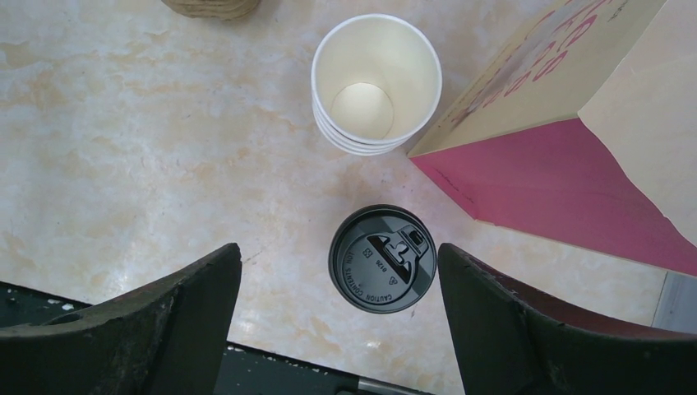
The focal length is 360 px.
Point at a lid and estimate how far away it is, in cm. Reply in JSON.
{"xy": [383, 247], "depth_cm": 28.6}
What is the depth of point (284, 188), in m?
0.40
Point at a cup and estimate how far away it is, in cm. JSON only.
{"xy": [376, 77], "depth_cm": 32.9}
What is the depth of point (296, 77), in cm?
39.5
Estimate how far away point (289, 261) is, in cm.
40.1
